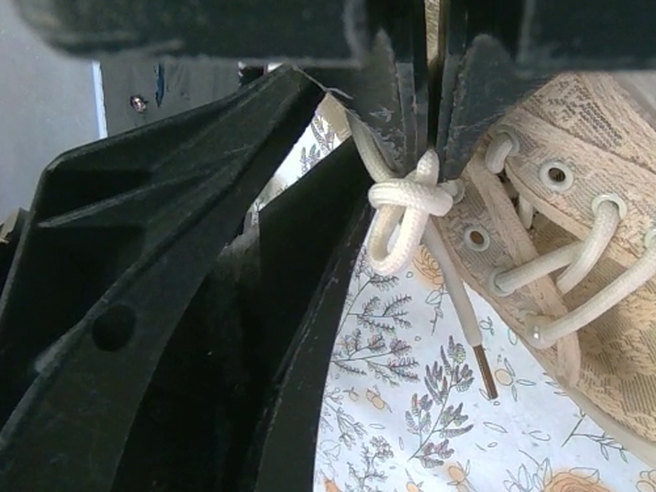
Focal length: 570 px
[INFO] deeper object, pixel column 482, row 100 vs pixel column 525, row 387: pixel column 525, row 387
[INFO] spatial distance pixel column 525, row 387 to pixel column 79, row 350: 20.2 cm
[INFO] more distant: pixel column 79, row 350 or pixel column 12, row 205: pixel column 12, row 205
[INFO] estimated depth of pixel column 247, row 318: 15.0 cm
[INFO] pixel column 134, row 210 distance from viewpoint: 13.7 cm
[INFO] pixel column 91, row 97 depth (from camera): 40.1 cm
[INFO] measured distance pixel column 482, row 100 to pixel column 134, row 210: 8.6 cm
